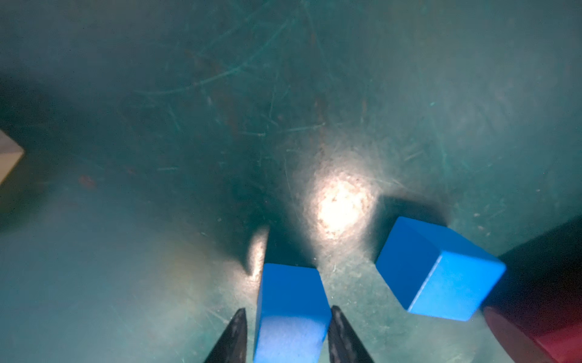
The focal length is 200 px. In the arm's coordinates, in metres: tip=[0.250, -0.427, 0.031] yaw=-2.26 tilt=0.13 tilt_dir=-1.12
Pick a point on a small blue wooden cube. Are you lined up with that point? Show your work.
Small blue wooden cube: at (441, 275)
Where the gripper would land: (285, 318)
Offset right in the image: about 0.063 m
Offset up in the image: about 0.026 m
Image right, in the arm's axes = (cos(yaw), sin(yaw)) = (cos(-2.26), sin(-2.26)) = (-0.636, -0.772)
Image up, in the arm's axes = (-sin(yaw), cos(yaw)) = (0.772, -0.636)
Move = offset right * image right + offset up * image up = 0.063 * (-0.636, -0.772) + 0.026 * (0.772, -0.636) = (-0.020, -0.065) m
New position = tip + move = (0.250, -0.427) + (-0.020, -0.065) = (0.230, -0.492) m
Length of the move = sqrt((-0.020)^2 + (-0.065)^2) = 0.068 m
Lined up (within 0.02 m)? 0.068 >= 0.02, so no
